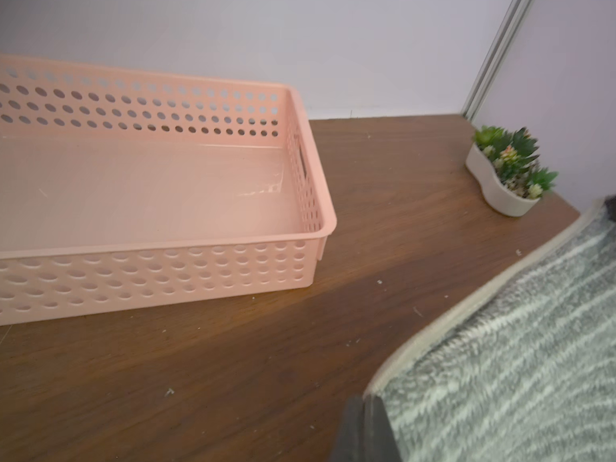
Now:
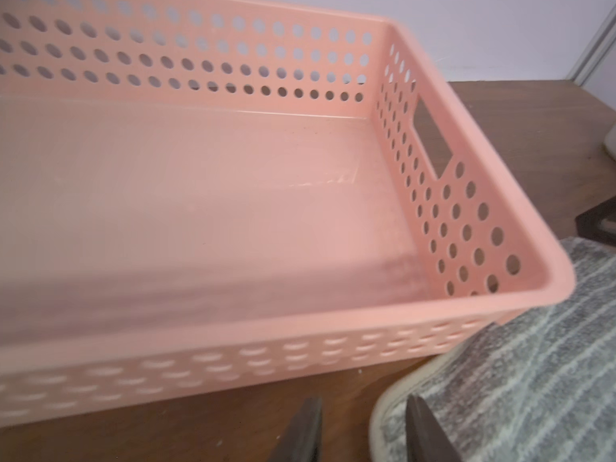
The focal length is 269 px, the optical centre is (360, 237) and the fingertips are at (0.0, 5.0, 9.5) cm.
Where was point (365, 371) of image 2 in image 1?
[257, 297]
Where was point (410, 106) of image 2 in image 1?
[296, 139]
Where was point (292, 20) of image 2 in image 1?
[220, 87]
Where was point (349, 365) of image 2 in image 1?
[243, 289]
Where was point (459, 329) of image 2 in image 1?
[296, 252]
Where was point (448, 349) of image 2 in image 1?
[306, 284]
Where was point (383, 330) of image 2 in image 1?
[246, 245]
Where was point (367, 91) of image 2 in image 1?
[280, 129]
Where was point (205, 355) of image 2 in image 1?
[145, 256]
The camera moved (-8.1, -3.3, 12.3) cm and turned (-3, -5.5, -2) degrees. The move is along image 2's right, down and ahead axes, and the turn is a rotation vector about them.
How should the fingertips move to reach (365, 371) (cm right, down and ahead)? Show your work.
Same point in image 1: (257, 297)
Lens distortion: small
Without the rotation = (257, 297) rotated by (3, 5.5, 2) degrees = (285, 278)
Shift in y = 278 - 371 = -93 px
Pixels from centre = 278 - 237 = 41 px
Depth = (focal length * move down - pixels from centre * move ahead) / shift = (269 * (-3.3) - 41 * 12.3) / (-93) = (-887.7 - 504.3) / (-93) = -1392 / (-93) = 15.0 cm
Right of the camera ~ 0.3 cm
Down from the camera ~ 7.0 cm
Offset = (right, down, depth) - fingertips = (0.3, 7.0, 15.0) - (0.0, 5.0, 9.5) = (0.3, 2.0, 5.5) cm
Would the fingertips close on that exact spot? no
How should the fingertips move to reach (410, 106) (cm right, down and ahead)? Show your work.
Same point in image 1: (296, 139)
Lens distortion: small
Without the rotation = (296, 139) rotated by (3, 5.5, 2) degrees = (325, 123)
Shift in x = 325 - 410 = -85 px
Pixels from centre = 325 - 360 = -35 px
Depth = (focal length * move right - pixels from centre * move ahead) / shift = (269 * (-8.1) - (-35) * 12.3) / (-85) = (-2178.9 - (-430.5)) / (-85) = -1748.4 / (-85) = 20.6 cm
Right of the camera ~ 3.8 cm
Down from the camera ~ -9.4 cm
Offset = (right, down, depth) - fingertips = (3.8, -9.4, 20.6) - (0.0, 5.0, 9.5) = (3.8, -14.4, 11.1) cm
Would the fingertips close on that exact spot? no
